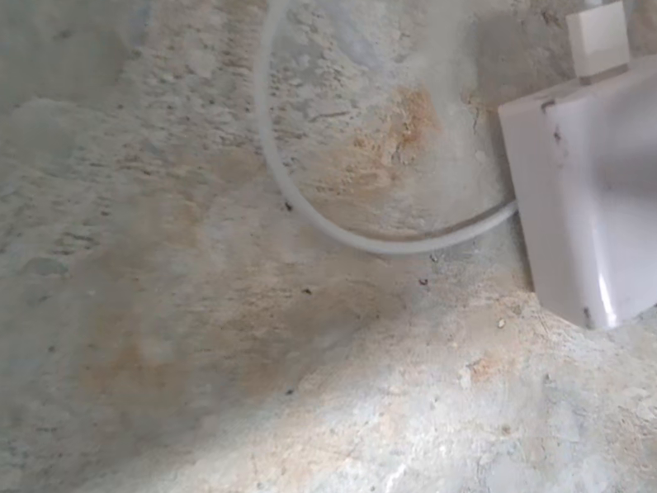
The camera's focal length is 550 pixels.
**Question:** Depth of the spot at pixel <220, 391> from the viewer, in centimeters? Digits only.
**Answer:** 12.9

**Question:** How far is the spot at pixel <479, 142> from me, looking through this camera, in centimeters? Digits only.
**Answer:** 13.5

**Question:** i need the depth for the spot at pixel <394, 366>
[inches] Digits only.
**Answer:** 5.4

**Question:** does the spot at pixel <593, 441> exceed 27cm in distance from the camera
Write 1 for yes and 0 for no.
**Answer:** 0

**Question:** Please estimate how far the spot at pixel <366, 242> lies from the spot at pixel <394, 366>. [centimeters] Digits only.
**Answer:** 3.0

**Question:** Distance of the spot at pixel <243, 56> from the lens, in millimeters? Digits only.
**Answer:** 121

